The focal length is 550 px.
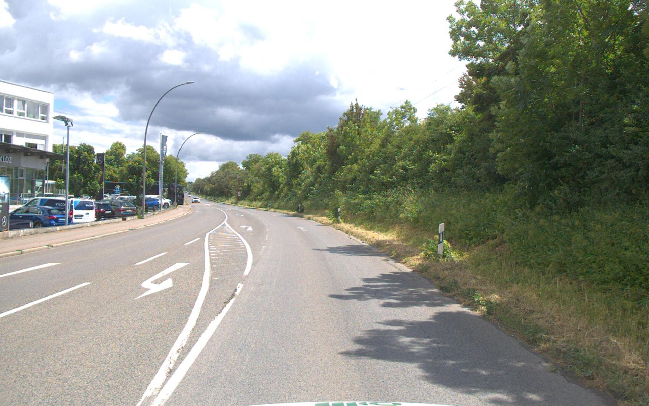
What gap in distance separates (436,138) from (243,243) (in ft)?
36.4

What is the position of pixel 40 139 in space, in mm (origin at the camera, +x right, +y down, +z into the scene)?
(-27803, -5464, 52399)

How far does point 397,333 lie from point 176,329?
103 inches

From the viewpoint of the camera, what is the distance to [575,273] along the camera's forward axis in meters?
8.72

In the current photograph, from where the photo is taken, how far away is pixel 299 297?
29.1ft

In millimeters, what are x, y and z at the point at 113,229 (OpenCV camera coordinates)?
(-10732, 1401, 27020)

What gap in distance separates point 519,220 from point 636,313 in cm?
536

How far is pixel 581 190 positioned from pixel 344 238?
1290 cm

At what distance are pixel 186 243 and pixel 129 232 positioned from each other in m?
7.71

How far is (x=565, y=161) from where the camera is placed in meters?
10.9

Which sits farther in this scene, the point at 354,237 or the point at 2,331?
the point at 354,237

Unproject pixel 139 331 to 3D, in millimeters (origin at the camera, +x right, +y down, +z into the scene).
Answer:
(-2217, 1453, 6349)

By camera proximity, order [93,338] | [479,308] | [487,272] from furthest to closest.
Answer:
[487,272] > [479,308] > [93,338]

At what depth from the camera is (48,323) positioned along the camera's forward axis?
22.0 ft

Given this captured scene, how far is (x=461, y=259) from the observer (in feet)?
43.0

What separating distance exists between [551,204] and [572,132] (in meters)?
1.77

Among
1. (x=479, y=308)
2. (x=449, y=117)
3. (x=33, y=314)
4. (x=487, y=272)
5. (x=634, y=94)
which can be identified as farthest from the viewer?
(x=449, y=117)

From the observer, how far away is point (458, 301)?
8671 mm

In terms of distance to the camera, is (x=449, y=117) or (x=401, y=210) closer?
(x=401, y=210)

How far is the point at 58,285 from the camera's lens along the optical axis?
9.80 metres

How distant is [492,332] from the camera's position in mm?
6600

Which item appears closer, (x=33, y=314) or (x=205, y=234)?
(x=33, y=314)

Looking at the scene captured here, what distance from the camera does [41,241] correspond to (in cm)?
1918
